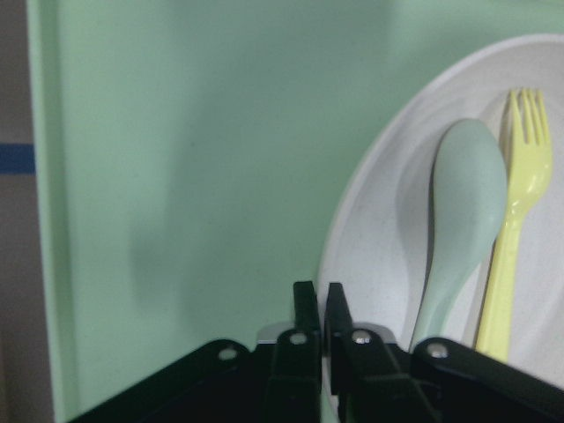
Quick one: lateral offset from the jaws to the small yellow plastic fork, in centimeters? Number only. Positive means left. -> -9.4
Quick one: lateral offset from the jaws to the white plate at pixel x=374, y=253, in centimeters? Number only. Count left as positive. -> -2.3
How much higher or lower than the tool line is the white plate, as seen by the wrist camera, in centimeters? Number only. Positive means up. -> +1.9
Still short of the small yellow plastic fork after the jaws advance 8 centimetres straight ahead? -> no
